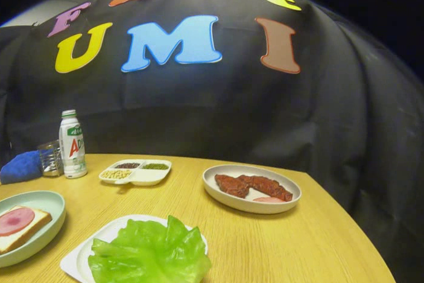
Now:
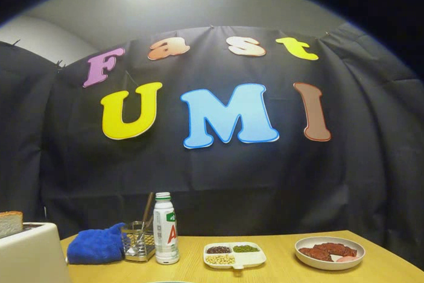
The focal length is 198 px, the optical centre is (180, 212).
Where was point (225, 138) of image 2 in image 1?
[162, 60]
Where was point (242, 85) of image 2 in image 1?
[193, 17]
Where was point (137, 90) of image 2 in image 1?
[90, 31]
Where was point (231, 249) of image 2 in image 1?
[141, 166]
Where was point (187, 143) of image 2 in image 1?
[124, 67]
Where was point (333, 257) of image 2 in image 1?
[251, 194]
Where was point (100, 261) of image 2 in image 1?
[22, 178]
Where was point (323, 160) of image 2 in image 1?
[286, 92]
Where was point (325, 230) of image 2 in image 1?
[276, 166]
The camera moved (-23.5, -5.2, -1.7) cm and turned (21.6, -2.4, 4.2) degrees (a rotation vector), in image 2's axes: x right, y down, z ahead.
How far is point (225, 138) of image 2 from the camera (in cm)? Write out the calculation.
Same point in image 1: (162, 60)
Lens distortion: too large to triangulate
Depth ~ 65.9 cm
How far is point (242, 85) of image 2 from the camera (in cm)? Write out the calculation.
Same point in image 1: (193, 17)
Lens distortion: too large to triangulate
Depth ~ 60.3 cm
